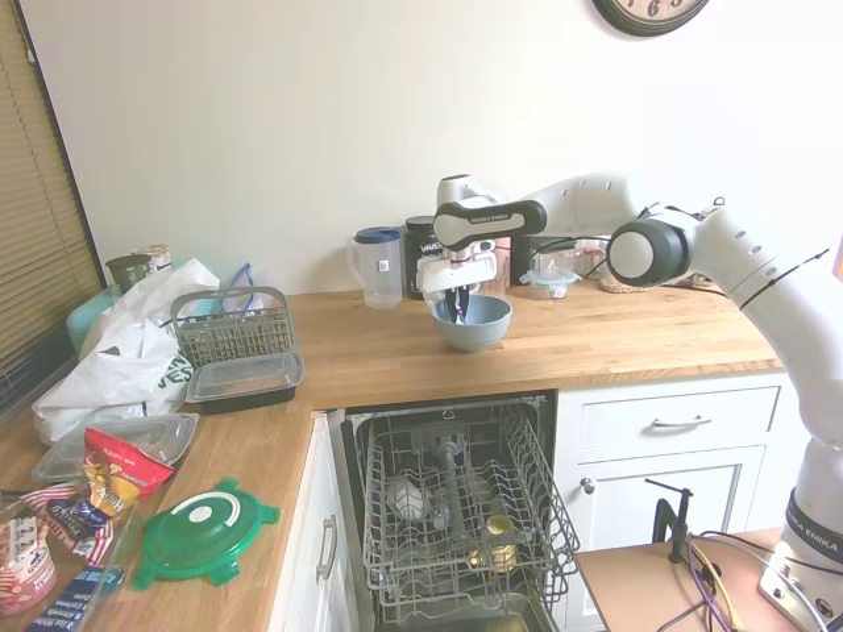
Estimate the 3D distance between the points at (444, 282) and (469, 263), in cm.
7.5
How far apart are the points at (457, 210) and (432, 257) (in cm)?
19.4
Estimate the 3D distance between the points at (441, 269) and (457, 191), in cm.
18.2
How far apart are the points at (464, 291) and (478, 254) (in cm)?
9.9
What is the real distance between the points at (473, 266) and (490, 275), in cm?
5.6
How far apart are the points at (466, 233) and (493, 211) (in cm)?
7.4
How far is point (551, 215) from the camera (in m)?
0.90
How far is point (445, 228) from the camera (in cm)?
102.3
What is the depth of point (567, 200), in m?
0.89
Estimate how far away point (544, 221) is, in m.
0.90
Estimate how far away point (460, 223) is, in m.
1.00
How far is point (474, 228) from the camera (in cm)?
98.8
